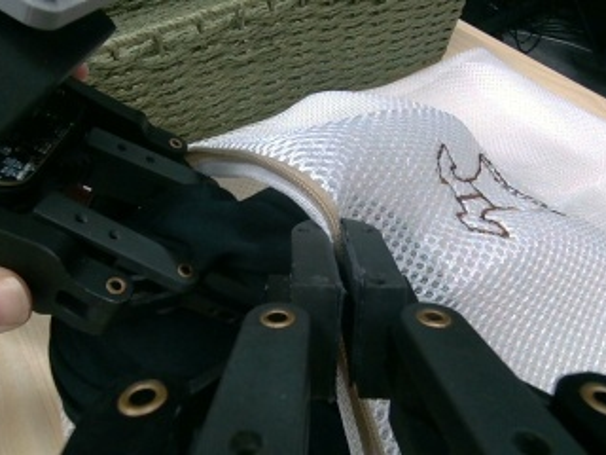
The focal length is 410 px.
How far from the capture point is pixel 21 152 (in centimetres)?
11.5

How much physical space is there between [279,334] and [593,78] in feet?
5.623

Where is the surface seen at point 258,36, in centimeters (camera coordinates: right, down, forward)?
(-3.0, -12.9, 27.8)

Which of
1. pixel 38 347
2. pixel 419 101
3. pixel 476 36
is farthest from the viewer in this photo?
pixel 476 36

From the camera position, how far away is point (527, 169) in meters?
0.334

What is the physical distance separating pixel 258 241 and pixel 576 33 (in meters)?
1.807

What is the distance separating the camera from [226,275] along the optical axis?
0.447ft

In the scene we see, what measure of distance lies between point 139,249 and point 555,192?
31.5cm

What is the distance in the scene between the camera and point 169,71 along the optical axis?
25.7 cm

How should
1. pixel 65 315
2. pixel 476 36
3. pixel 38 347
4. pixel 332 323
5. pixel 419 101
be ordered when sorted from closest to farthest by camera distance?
pixel 332 323
pixel 65 315
pixel 38 347
pixel 419 101
pixel 476 36

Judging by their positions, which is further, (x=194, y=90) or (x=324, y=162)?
(x=194, y=90)

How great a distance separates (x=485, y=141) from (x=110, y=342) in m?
0.331

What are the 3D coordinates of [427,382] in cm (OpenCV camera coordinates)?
(1.8, 2.3, 6.1)

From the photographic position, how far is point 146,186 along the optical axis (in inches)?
5.98

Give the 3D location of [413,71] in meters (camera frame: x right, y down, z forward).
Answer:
(0.111, -0.157, 0.415)

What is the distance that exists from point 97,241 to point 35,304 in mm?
26

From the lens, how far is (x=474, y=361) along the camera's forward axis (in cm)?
6.1

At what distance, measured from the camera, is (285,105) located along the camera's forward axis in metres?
0.341

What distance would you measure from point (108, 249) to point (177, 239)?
0.082 ft

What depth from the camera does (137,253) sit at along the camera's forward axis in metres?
0.125

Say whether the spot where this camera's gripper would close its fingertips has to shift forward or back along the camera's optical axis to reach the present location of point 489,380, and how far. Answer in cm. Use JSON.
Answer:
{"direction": "back", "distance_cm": 5.5}

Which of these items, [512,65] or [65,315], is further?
[512,65]

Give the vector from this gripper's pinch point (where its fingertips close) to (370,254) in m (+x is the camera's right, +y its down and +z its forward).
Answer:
(0.008, 0.000, -0.022)

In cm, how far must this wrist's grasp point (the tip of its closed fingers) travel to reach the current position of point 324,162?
4.0

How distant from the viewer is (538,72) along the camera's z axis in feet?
1.368

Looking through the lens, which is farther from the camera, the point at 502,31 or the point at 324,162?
the point at 502,31

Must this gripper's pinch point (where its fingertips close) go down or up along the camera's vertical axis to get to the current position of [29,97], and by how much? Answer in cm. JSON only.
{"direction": "up", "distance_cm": 3.8}
